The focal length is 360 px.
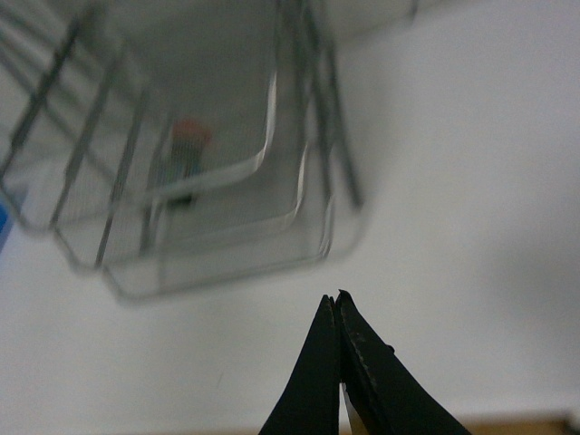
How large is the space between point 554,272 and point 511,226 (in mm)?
52

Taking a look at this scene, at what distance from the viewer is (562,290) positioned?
28.4cm

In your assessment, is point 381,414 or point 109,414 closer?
point 381,414

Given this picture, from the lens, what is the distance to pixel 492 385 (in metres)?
0.269

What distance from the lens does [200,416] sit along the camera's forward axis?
340 millimetres

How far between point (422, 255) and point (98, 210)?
0.955ft

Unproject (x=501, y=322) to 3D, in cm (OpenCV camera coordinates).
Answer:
(17.0, 8.1, 28.9)

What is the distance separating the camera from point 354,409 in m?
0.076

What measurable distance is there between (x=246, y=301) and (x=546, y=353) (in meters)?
0.266

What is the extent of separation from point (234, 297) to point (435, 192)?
0.787 feet

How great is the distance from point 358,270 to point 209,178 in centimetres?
17.6

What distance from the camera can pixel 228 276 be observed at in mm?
410

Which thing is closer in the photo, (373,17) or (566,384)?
(566,384)

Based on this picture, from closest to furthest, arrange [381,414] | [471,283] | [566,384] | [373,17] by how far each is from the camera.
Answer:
[381,414] < [566,384] < [471,283] < [373,17]

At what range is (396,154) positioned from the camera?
0.412m

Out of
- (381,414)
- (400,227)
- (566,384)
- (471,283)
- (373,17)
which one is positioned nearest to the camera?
(381,414)

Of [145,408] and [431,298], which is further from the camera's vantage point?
[145,408]

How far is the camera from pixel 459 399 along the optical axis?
0.272 metres

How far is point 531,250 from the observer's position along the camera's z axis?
309 millimetres

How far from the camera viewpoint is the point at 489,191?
0.351 metres

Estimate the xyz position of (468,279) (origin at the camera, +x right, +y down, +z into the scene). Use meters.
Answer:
(0.157, 0.051, 0.315)

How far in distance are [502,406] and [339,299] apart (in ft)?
0.774

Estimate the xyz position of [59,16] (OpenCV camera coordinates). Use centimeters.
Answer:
(-28.1, -24.9, 43.4)
